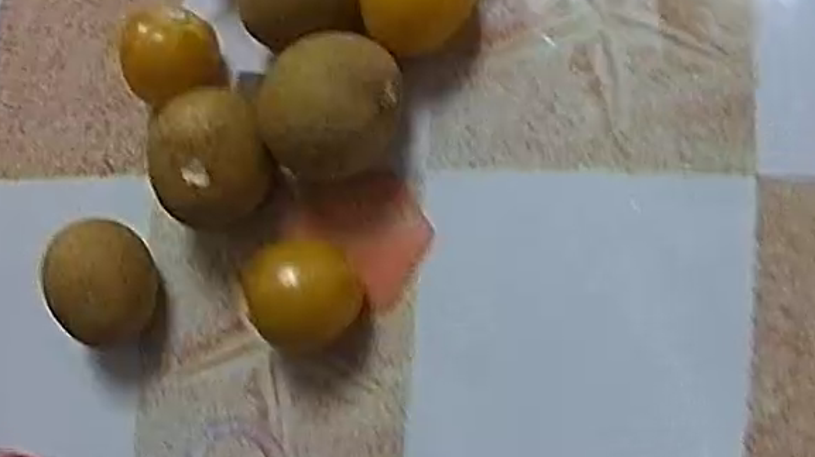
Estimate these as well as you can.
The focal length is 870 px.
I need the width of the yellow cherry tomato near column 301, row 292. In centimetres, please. 2.1 cm
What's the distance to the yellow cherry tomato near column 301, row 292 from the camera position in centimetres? 15.4 cm
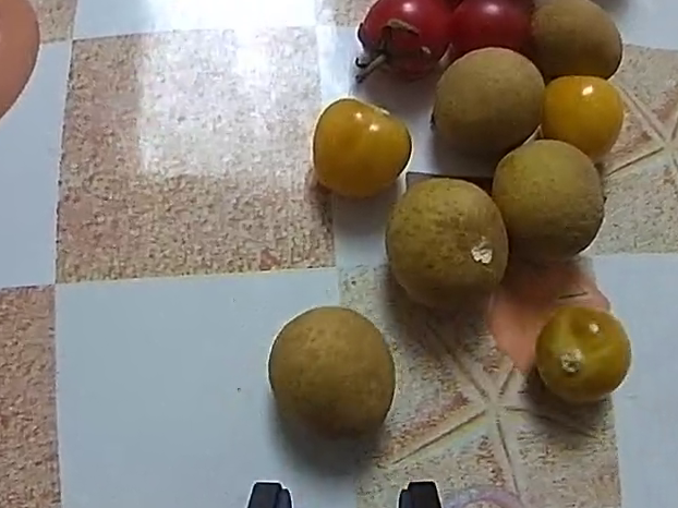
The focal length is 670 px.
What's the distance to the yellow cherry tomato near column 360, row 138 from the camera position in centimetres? 13.6 cm
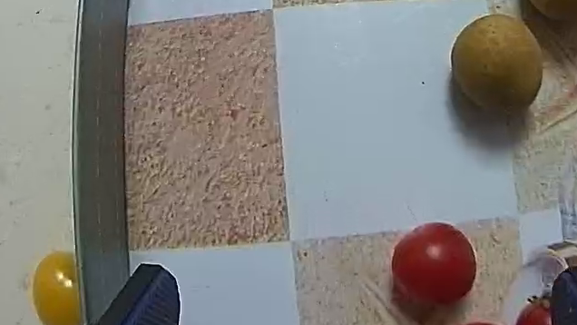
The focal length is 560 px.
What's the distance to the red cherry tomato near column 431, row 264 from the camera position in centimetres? 13.2 cm
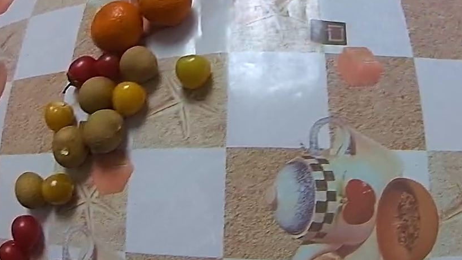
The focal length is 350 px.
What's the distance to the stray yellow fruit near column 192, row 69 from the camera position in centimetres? 20.5 cm
